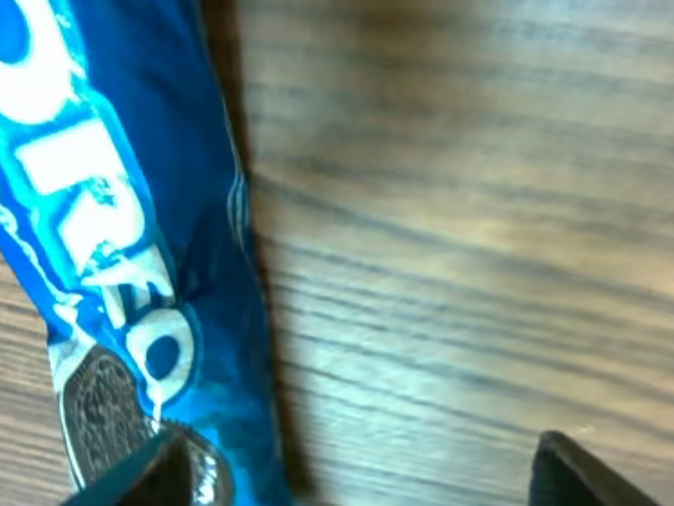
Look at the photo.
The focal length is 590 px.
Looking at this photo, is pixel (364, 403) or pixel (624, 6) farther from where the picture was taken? pixel (364, 403)
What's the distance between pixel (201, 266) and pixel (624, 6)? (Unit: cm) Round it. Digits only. 9
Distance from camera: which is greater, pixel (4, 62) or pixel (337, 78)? pixel (337, 78)
